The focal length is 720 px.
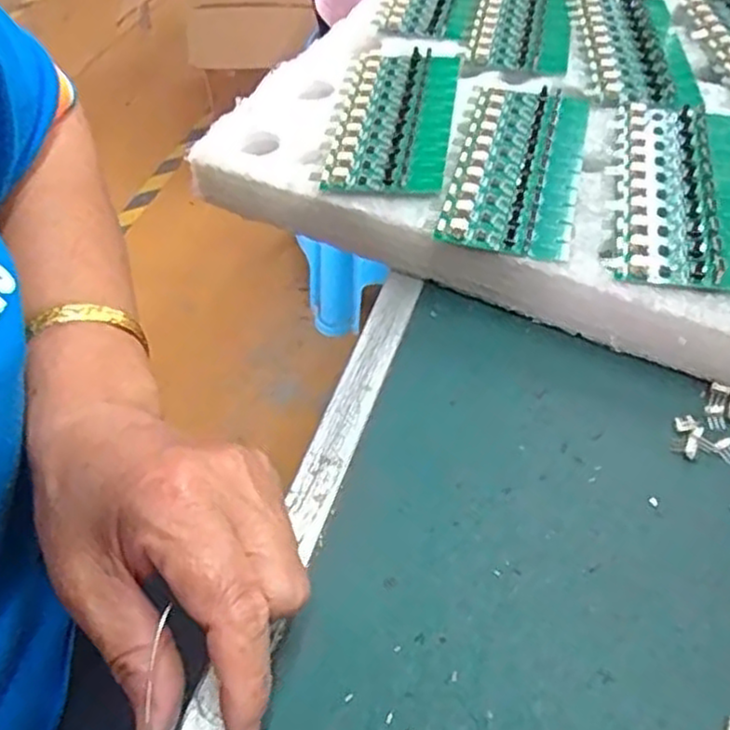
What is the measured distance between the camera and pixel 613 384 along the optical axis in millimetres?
331

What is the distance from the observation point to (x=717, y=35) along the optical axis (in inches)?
17.70

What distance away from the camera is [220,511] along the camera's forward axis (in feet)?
0.734

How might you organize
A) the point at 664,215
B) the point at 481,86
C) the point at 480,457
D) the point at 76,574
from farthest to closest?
the point at 481,86
the point at 664,215
the point at 480,457
the point at 76,574

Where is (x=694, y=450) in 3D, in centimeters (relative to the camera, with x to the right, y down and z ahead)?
(13.8, 3.6, 30.3)

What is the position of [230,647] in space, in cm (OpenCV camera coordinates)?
(-3.9, 8.2, 20.8)

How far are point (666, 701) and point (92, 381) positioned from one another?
0.777 ft

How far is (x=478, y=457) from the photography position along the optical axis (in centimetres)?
30.9

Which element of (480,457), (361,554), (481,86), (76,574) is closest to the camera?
(76,574)

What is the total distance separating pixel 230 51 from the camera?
59.14 inches

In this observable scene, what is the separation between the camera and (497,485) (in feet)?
0.983

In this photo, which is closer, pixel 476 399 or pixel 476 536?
pixel 476 536

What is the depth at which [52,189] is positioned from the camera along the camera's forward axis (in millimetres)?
327

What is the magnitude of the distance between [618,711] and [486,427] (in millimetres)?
122

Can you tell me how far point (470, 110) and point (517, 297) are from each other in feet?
0.415

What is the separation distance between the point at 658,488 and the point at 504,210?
0.485 feet

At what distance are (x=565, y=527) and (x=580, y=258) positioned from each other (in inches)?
4.95

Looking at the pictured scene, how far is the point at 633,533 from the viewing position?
0.283 m

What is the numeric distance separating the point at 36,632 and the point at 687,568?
281mm

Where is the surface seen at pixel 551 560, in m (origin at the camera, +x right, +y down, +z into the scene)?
(0.072, 0.075, 0.277)

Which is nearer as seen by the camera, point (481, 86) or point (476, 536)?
point (476, 536)

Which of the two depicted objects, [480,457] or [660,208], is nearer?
[480,457]

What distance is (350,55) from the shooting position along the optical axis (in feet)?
1.545
